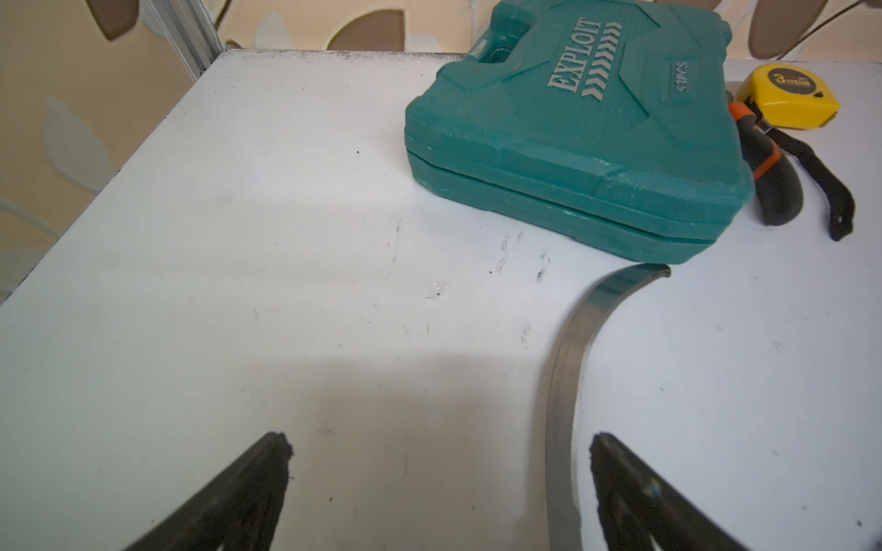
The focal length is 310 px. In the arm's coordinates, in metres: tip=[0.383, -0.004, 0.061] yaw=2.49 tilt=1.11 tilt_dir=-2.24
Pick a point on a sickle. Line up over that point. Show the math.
Sickle: at (563, 362)
Where the gripper would land: (437, 469)
Offset right in the image ~ 0.066 m
Offset up in the image ~ 0.044 m
Image right, in the arm's axes = (cos(yaw), sin(yaw)) = (cos(2.49), sin(2.49)) = (-0.795, 0.606)
Image up, in the arm's axes = (-sin(yaw), cos(yaw)) = (-0.606, -0.795)
Move = offset right * image right + offset up * image up = 0.066 * (-0.795, 0.606) + 0.044 * (-0.606, -0.795) = (-0.079, 0.005) m
Goal = tip + move = (0.383, -0.004) + (-0.079, 0.005) = (0.304, 0.001) m
Length of the move = sqrt((-0.079)**2 + 0.005**2) = 0.079 m
Lined up before the move (within 0.02 m)? 0.079 >= 0.02, so no
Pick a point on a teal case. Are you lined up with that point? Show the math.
Teal case: at (573, 123)
Where the gripper would land: (437, 469)
Offset right in the image ~ 0.078 m
Offset up in the image ~ 0.152 m
Image right, in the arm's axes = (cos(yaw), sin(yaw)) = (cos(2.49), sin(2.49)) = (-0.795, 0.606)
Image up, in the arm's axes = (-sin(yaw), cos(yaw)) = (-0.606, -0.795)
Move = offset right * image right + offset up * image up = 0.078 * (-0.795, 0.606) + 0.152 * (-0.606, -0.795) = (-0.154, -0.074) m
Goal = tip + move = (0.383, -0.004) + (-0.154, -0.074) = (0.229, -0.078) m
Length of the move = sqrt((-0.154)**2 + (-0.074)**2) = 0.171 m
Lined up (within 0.02 m)? 0.171 >= 0.02, so no
